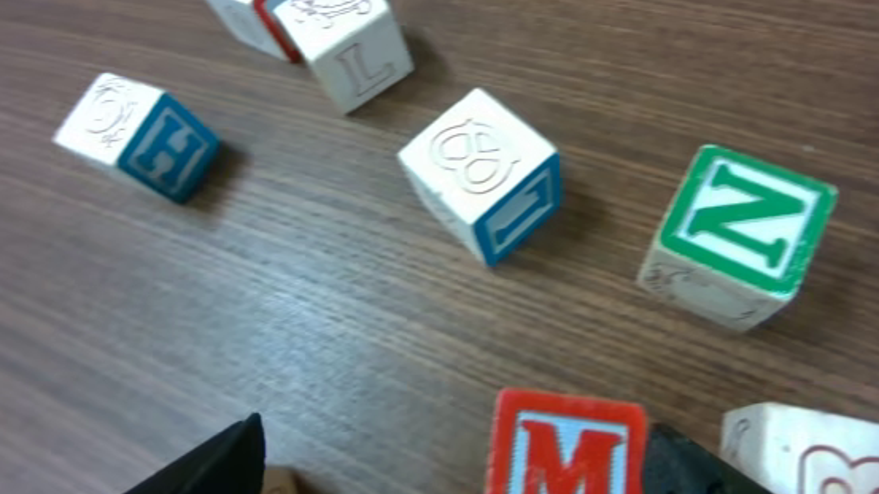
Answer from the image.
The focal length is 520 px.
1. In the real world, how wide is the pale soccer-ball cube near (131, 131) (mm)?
Close to 28 mm.
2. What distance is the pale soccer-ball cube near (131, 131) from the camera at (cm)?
Close to 15.9 cm.
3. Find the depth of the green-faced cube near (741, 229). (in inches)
4.4 in, roughly.
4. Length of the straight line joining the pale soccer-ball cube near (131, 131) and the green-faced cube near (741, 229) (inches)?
About 6.8 in apart.
